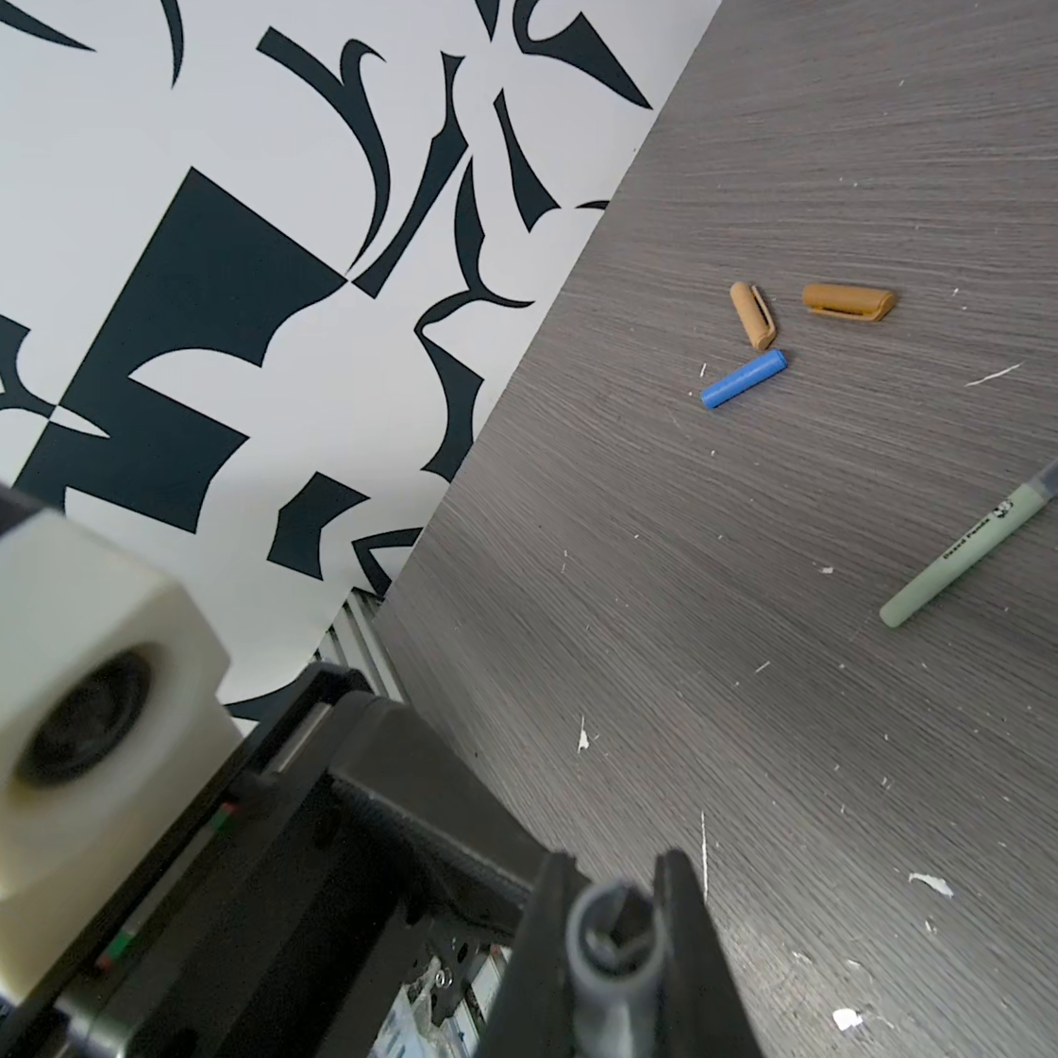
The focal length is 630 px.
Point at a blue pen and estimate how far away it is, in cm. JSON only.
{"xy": [770, 362], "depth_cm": 39.4}
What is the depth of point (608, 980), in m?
0.072
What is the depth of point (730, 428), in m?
0.408
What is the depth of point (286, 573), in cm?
65.5
